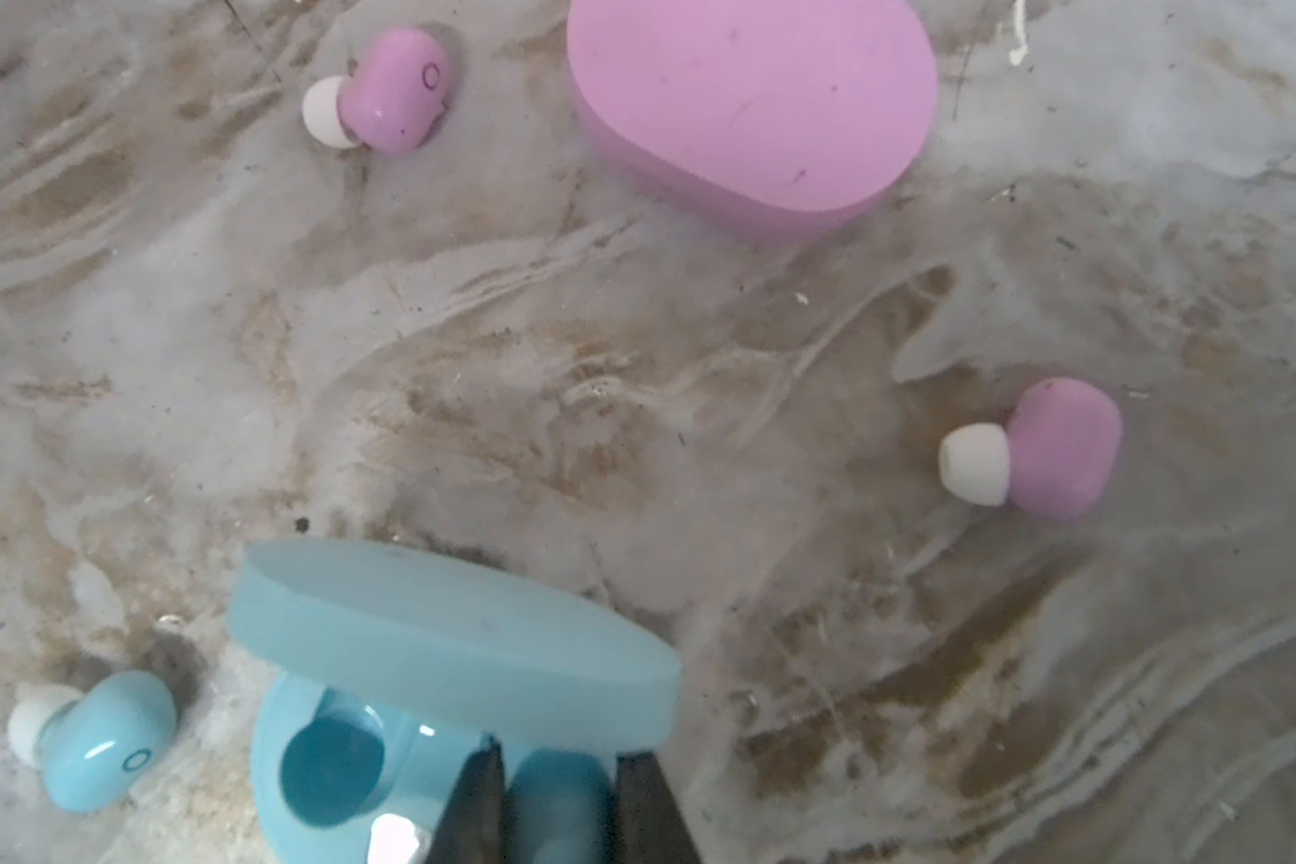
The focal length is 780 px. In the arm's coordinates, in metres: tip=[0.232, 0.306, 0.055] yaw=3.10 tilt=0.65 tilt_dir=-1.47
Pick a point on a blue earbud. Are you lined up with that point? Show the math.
Blue earbud: at (557, 859)
Going straight down, the gripper lands at: (549, 790)
Offset right in the picture ≈ 0.002 m
Offset up in the picture ≈ -0.003 m
Picture right, in the arm's axes = (cos(yaw), sin(yaw)) = (cos(3.10), sin(3.10)) = (-0.999, 0.042)
Picture up, in the arm's axes = (-sin(yaw), cos(yaw)) = (-0.042, -0.999)
Move = offset right × picture right + offset up × picture up = 0.002 × (-0.999, 0.042) + (-0.003) × (-0.042, -0.999) = (-0.002, 0.003) m
Goal = tip + move = (0.232, 0.306) + (-0.002, 0.003) = (0.230, 0.309) m
Distance to move = √((-0.002)² + 0.003²) = 0.004 m
Lined up (within 0.02 m)? 0.004 < 0.02, so yes
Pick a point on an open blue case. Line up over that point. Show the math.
Open blue case: at (298, 859)
Going straight down, the gripper lands at: (549, 790)
Offset right in the picture ≈ -0.039 m
Offset up in the picture ≈ -0.017 m
Picture right, in the arm's axes = (cos(yaw), sin(yaw)) = (cos(3.10), sin(3.10)) = (-0.999, 0.042)
Picture up, in the arm's axes = (-sin(yaw), cos(yaw)) = (-0.042, -0.999)
Move = offset right × picture right + offset up × picture up = -0.039 × (-0.999, 0.042) + (-0.017) × (-0.042, -0.999) = (0.040, 0.015) m
Goal = tip + move = (0.232, 0.306) + (0.040, 0.015) = (0.272, 0.321) m
Distance to move = √(0.040² + 0.015²) = 0.043 m
Lined up already (within 0.02 m)? 0.043 ≥ 0.02, so no
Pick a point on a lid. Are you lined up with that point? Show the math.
Lid: at (453, 646)
Going straight down, the gripper lands at: (549, 790)
Offset right in the picture ≈ -0.009 m
Offset up in the picture ≈ 0.018 m
Picture right, in the arm's axes = (cos(yaw), sin(yaw)) = (cos(3.10), sin(3.10)) = (-0.999, 0.042)
Picture up, in the arm's axes = (-sin(yaw), cos(yaw)) = (-0.042, -0.999)
Move = offset right × picture right + offset up × picture up = -0.009 × (-0.999, 0.042) + 0.018 × (-0.042, -0.999) = (0.008, -0.018) m
Goal = tip + move = (0.232, 0.306) + (0.008, -0.018) = (0.240, 0.288) m
Distance to move = √(0.008² + (-0.018)²) = 0.01970 m
Lined up (within 0.02 m)? 0.01970 < 0.02, so yes
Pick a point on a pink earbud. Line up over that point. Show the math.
Pink earbud: at (396, 87)
Going straight down, the gripper lands at: (549, 790)
Offset right in the picture ≈ -0.029 m
Offset up in the picture ≈ 0.098 m
Picture right, in the arm's axes = (cos(yaw), sin(yaw)) = (cos(3.10), sin(3.10)) = (-0.999, 0.042)
Picture up, in the arm's axes = (-sin(yaw), cos(yaw)) = (-0.042, -0.999)
Move = offset right × picture right + offset up × picture up = -0.029 × (-0.999, 0.042) + 0.098 × (-0.042, -0.999) = (0.025, -0.099) m
Goal = tip + move = (0.232, 0.306) + (0.025, -0.099) = (0.257, 0.207) m
Distance to move = √(0.025² + (-0.099)²) = 0.102 m
Lined up already (within 0.02 m)? 0.102 ≥ 0.02, so no
